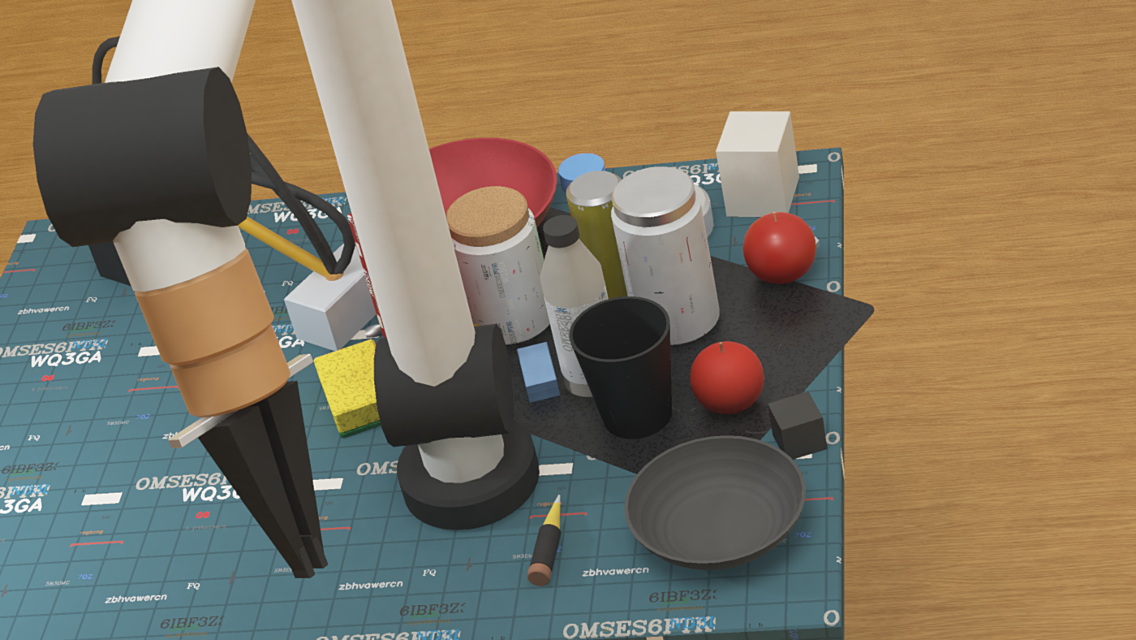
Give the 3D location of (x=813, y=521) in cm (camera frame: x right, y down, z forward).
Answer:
(20.3, 16.6, 182.7)

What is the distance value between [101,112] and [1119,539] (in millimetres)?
1727

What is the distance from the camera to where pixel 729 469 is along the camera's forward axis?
187.1 cm

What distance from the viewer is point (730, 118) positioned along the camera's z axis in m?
2.164

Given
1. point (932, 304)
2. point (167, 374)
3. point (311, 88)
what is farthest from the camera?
point (311, 88)

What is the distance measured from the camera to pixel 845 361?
9.846 feet

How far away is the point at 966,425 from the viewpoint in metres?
2.860

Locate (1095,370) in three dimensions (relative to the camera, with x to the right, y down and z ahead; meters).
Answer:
(0.691, 0.067, 2.899)

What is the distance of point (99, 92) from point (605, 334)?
2.503 ft

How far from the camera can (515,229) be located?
78.98 inches

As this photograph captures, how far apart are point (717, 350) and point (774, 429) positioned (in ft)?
0.283

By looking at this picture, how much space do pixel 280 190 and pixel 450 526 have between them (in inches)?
14.68

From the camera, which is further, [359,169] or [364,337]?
[364,337]

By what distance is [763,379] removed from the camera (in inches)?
76.07

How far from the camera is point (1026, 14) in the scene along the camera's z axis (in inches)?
141.36

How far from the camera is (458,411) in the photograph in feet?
5.988

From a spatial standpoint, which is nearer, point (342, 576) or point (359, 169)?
point (359, 169)

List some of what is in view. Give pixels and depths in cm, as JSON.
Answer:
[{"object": "marker", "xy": [545, 547], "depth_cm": 183.2}, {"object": "bowl", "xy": [715, 502], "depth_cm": 185.9}]
